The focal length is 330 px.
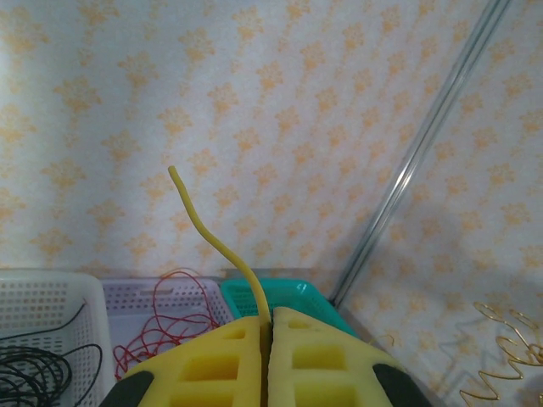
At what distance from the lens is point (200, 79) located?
53.9cm

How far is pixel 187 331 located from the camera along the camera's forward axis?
2.216 ft

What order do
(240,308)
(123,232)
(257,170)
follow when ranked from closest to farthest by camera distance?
(123,232) < (257,170) < (240,308)

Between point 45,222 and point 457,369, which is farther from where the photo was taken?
point 457,369

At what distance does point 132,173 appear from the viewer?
56.0cm

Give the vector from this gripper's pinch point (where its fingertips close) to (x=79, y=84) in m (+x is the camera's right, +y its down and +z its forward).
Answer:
(-0.264, -0.202, 0.368)

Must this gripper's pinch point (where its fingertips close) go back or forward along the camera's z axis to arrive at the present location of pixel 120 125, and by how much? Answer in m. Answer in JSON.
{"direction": "forward", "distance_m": 0.419}

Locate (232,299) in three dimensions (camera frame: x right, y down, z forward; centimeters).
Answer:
(-7.6, 21.0, 73.3)

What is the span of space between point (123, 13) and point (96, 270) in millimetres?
433

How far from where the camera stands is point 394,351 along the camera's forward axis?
899 mm

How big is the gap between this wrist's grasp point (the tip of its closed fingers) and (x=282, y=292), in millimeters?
740

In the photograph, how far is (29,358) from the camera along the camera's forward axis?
0.510m

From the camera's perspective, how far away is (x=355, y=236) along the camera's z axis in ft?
3.154

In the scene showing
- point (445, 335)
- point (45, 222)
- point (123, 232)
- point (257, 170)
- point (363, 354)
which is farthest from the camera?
point (445, 335)

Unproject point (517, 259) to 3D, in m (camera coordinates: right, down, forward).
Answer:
(0.526, 0.117, 0.693)

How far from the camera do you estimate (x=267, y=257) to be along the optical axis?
827mm

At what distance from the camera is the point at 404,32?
0.690 m

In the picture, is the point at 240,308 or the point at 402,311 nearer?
the point at 240,308

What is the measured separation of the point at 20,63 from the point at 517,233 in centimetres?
91.8

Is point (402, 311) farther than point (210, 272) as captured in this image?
Yes

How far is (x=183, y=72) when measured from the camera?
1.709ft

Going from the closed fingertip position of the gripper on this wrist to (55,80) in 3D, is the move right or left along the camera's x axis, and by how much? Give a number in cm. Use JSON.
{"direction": "left", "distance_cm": 28.7}

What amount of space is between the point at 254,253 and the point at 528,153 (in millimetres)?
629

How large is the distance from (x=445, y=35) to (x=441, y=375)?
31.21 inches

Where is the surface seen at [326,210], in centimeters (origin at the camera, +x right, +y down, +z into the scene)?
(14.9, 1.6, 84.7)

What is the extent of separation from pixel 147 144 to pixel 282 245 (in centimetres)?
41.8

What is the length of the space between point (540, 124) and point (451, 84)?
0.706ft
